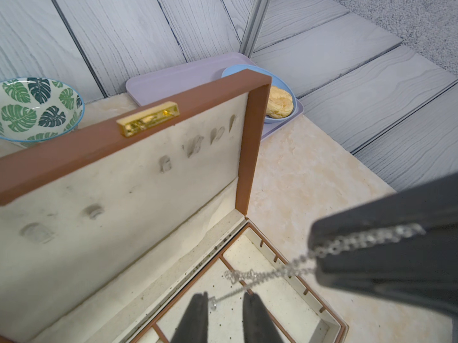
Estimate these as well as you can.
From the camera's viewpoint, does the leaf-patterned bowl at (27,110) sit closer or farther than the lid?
farther
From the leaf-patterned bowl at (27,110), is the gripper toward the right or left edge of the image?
right
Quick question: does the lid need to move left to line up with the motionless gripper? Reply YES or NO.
NO
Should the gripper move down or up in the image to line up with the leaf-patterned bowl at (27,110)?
up
